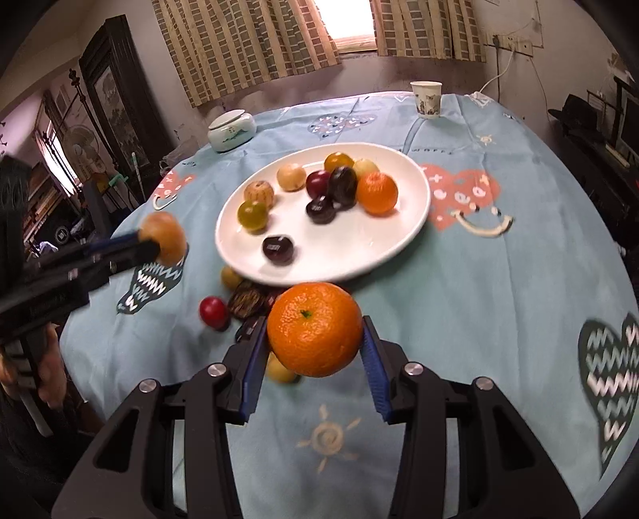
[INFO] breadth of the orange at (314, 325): 4.2 cm
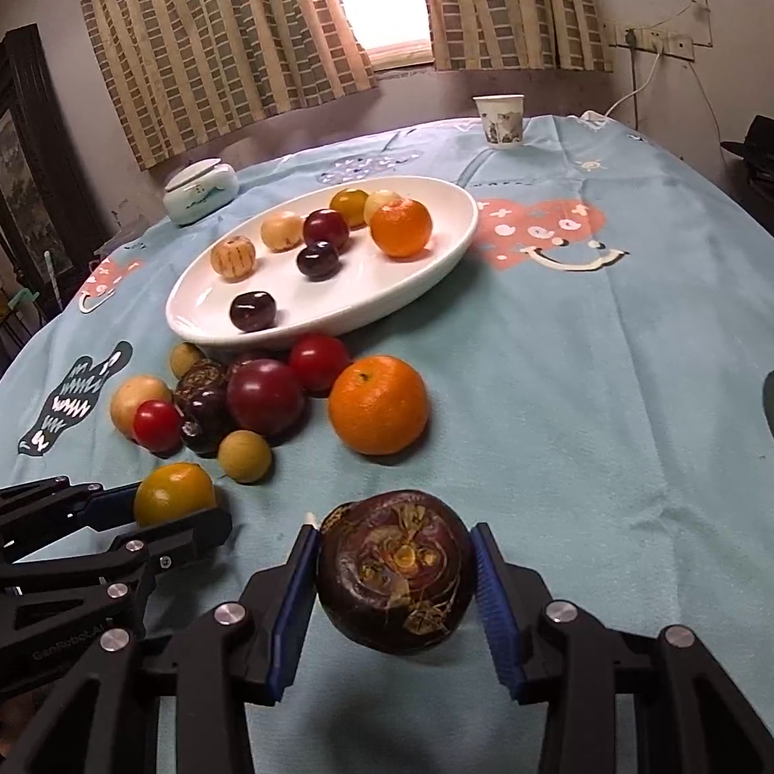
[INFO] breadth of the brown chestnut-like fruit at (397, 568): 4.2 cm
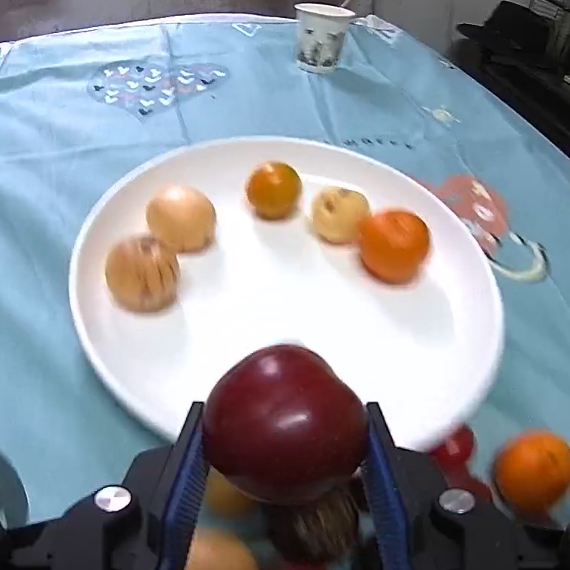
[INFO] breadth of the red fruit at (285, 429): 3.5 cm
